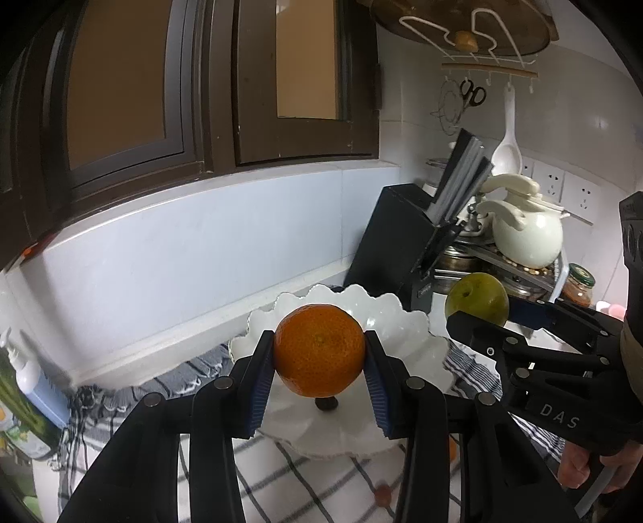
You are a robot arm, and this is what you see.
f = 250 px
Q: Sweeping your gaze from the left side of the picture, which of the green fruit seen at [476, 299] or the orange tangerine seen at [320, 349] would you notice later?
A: The green fruit.
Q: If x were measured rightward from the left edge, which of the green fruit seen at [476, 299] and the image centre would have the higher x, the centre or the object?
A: The object.
